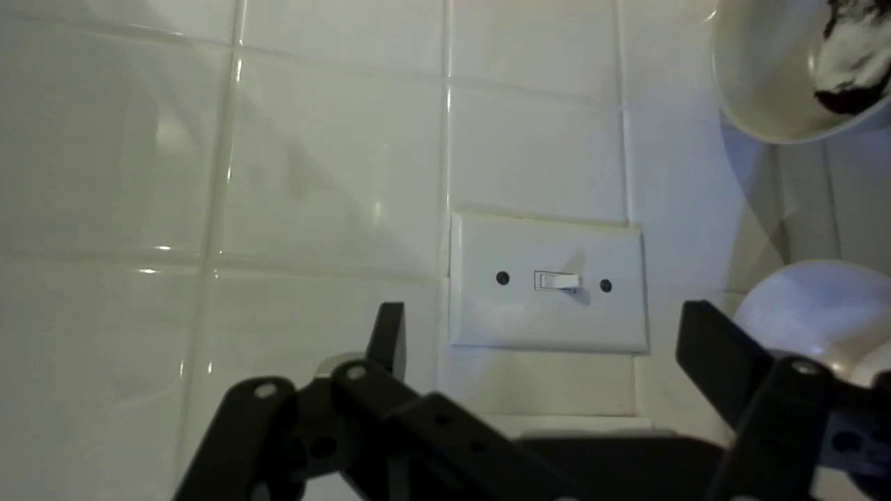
how wide would u say the white rectangular wall plate at column 480, row 316 is
Use cm. Digits only.
Answer:
6.9
Tell me the distance from the viewpoint to the white rectangular wall plate at column 480, row 316. Use cm. Digits only.
Answer:
26.0
What's the 3D distance the white toggle light switch at column 559, row 282 to the white bowl at column 748, row 104? Use cm. Digits only.
Answer:
15.4
